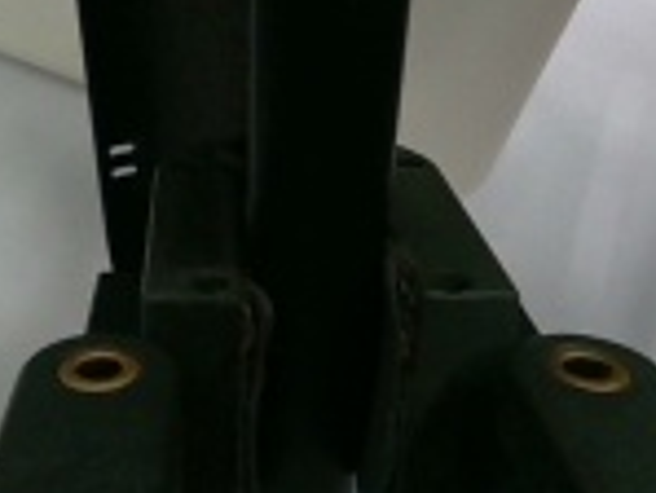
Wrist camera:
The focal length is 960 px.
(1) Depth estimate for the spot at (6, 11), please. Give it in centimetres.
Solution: I'd say 24.7 cm.
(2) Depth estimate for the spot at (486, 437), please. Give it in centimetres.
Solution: I'd say 8.0 cm.
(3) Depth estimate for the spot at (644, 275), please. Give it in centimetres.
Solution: I'd say 26.2 cm.
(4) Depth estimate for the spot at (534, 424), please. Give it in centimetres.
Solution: I'd say 7.1 cm.
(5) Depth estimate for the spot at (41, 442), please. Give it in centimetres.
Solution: I'd say 6.3 cm.
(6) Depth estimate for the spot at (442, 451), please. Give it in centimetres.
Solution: I'd say 8.1 cm.
